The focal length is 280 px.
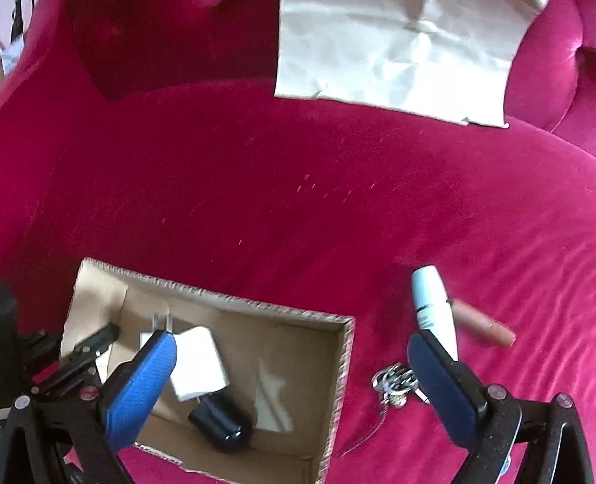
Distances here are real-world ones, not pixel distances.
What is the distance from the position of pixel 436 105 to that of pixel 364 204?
178mm

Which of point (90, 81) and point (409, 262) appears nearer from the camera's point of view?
point (409, 262)

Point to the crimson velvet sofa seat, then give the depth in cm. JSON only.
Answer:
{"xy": [346, 208], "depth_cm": 25.1}

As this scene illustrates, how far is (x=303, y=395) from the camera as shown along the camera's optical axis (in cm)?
19.2

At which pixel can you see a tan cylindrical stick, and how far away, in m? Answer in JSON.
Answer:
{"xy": [483, 323], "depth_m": 0.189}

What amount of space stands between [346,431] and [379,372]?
0.180ft

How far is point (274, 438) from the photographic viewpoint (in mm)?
178

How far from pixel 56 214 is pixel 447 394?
455 millimetres

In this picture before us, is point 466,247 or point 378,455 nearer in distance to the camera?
point 378,455

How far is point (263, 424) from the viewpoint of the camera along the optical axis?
7.23 inches

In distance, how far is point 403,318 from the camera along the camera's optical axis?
8.33 inches

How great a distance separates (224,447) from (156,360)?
4.70 inches

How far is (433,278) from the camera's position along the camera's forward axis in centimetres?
20.2

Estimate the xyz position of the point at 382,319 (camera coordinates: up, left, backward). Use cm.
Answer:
(-6.2, -6.8, -21.3)

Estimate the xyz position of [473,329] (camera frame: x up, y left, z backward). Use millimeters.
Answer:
(-72, -147, -193)

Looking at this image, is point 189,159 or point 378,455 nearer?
point 378,455

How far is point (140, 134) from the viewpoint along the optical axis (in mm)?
326

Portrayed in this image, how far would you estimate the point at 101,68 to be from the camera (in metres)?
0.349

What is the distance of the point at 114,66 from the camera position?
34.7 centimetres

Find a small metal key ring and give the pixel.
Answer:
[394,384]
